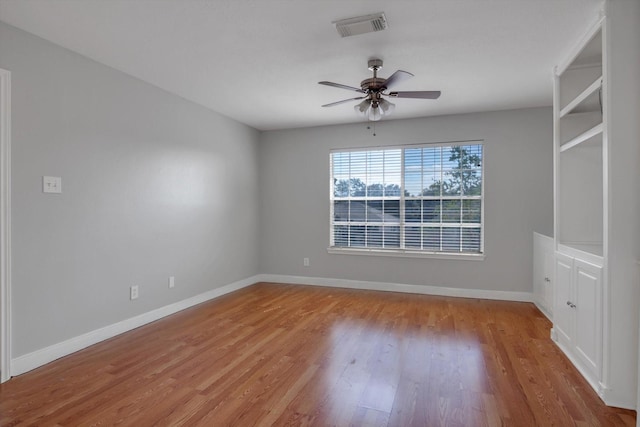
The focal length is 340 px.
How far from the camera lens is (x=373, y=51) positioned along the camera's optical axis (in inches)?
113

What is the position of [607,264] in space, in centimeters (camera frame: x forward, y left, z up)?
(214, -182, -32)

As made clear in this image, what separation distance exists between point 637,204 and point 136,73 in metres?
4.22

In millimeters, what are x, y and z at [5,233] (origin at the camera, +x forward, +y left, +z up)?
(2422, 2260, -144)

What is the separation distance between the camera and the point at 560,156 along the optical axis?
3.10 metres

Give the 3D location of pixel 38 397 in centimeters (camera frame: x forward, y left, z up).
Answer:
(219, 183, -119)

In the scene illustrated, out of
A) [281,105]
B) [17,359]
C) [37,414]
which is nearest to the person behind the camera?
[37,414]

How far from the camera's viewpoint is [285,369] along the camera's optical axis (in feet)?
8.47

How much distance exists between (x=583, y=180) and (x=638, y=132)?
105 cm

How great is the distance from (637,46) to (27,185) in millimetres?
4288

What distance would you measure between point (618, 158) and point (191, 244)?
4169 mm

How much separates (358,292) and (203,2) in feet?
13.1

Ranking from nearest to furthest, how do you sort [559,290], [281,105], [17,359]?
[17,359] → [559,290] → [281,105]

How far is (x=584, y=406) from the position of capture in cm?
210

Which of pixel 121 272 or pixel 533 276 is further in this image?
pixel 533 276

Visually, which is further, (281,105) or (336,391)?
(281,105)

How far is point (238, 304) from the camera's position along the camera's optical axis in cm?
435

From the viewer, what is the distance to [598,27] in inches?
91.0

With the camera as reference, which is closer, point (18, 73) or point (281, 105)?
point (18, 73)

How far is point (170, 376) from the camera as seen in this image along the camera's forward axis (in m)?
2.47

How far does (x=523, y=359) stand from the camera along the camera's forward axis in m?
2.76

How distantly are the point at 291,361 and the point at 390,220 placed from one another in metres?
2.97

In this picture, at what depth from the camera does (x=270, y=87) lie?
3.69 metres
